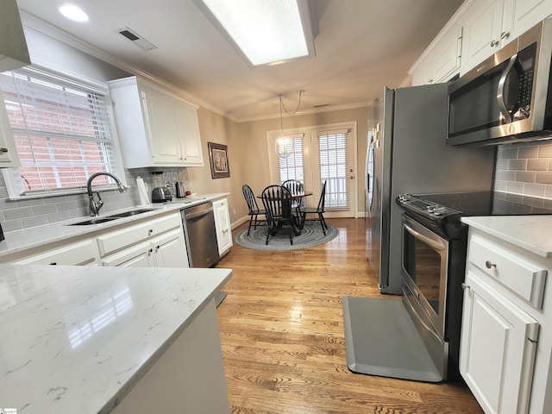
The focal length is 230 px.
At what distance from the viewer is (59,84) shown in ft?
6.30

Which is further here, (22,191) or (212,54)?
(212,54)

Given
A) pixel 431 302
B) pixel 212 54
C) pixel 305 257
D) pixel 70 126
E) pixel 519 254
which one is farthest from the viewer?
pixel 305 257

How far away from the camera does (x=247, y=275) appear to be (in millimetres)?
2672

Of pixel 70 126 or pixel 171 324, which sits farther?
pixel 70 126

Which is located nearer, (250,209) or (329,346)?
(329,346)

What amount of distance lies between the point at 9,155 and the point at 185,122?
6.17 feet

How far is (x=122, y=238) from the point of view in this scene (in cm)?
171

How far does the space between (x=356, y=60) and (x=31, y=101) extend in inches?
123

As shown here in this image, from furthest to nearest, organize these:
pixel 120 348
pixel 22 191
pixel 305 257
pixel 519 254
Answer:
pixel 305 257 → pixel 22 191 → pixel 519 254 → pixel 120 348

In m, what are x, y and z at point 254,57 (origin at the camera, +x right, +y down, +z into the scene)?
(-0.22, -1.50, 2.32)

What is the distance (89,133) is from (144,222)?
41.4 inches

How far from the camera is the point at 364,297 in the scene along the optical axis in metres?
2.05

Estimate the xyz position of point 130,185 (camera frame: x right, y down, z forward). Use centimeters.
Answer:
(-156, -23, 250)

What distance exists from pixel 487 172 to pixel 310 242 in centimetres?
228

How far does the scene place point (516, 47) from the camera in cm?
103

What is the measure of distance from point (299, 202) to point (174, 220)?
6.96ft

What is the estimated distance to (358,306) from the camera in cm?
193

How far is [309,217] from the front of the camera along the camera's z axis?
531 cm

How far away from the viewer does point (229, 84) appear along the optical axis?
322 cm

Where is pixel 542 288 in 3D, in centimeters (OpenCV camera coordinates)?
(82, 25, 72)

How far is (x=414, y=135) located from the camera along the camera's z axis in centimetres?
179

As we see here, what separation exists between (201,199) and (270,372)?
198 cm
